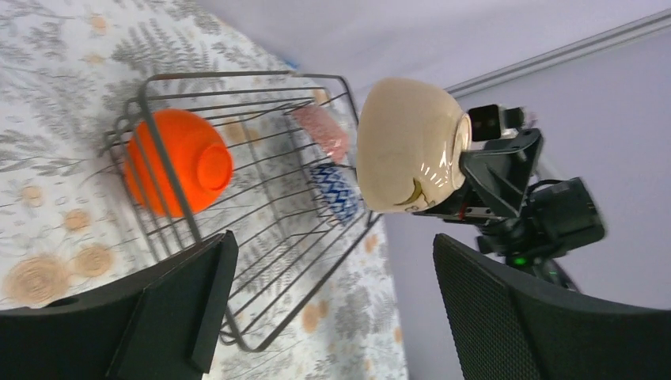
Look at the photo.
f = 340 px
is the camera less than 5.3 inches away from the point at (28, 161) no
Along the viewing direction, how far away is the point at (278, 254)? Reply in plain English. 20.4 inches or so.
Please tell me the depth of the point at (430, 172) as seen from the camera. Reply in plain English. I'd estimate 9.8 inches.
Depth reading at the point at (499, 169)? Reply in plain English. Looks like 12.2 inches.
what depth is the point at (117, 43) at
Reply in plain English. 14.4 inches, roughly.
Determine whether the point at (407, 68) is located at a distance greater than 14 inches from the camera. yes
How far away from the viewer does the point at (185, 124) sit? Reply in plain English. Maybe 12.8 inches.
